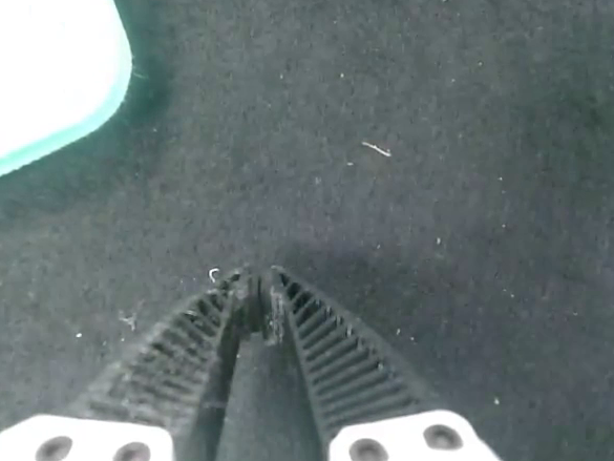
how far away is the spot at [329, 254] from the spot at [36, 337]
[a] 4 inches
[b] 6 inches
[a]
How much is the distance from the spot at [320, 338] to the spot at [443, 150]?
[a] 2 inches
[b] 1 inch
[c] 3 inches
[d] 6 inches
[c]
Of the spot at [320, 338] and the spot at [443, 150], which is a longer way from the camera?
[a] the spot at [443, 150]
[b] the spot at [320, 338]
[a]
What's the distance from my viewpoint to the spot at [574, 131]?
[a] 20 inches
[b] 6 inches
[c] 11 inches
[d] 36 inches
[b]
What's the camera depth reading for the spot at [460, 164]?
[a] 18 inches
[b] 6 inches
[c] 11 inches
[b]
